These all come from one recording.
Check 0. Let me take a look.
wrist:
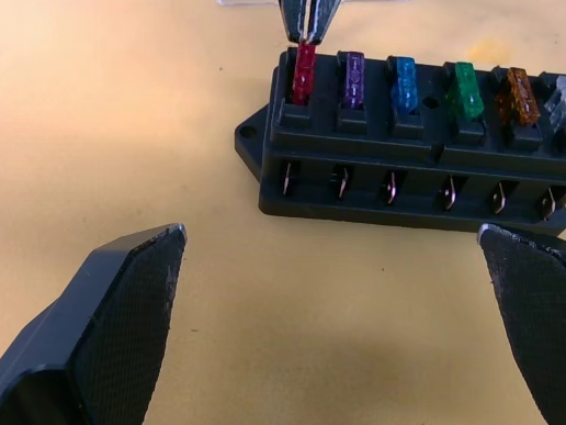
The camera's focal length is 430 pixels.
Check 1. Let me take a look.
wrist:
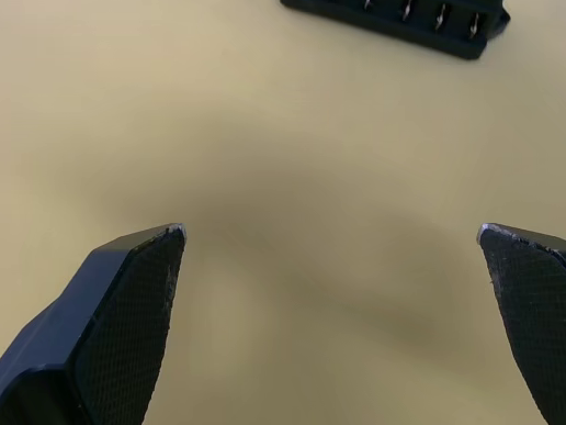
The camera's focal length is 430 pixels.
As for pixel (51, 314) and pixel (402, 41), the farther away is pixel (402, 41).
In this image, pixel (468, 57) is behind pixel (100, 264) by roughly 13 cm.
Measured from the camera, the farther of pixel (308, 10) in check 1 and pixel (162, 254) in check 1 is pixel (308, 10) in check 1.
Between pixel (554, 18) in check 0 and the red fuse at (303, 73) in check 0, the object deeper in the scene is pixel (554, 18) in check 0.
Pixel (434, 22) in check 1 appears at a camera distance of 20 cm.
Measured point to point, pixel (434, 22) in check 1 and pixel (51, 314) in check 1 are 20 cm apart.
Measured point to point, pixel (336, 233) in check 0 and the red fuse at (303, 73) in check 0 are 5 cm apart.
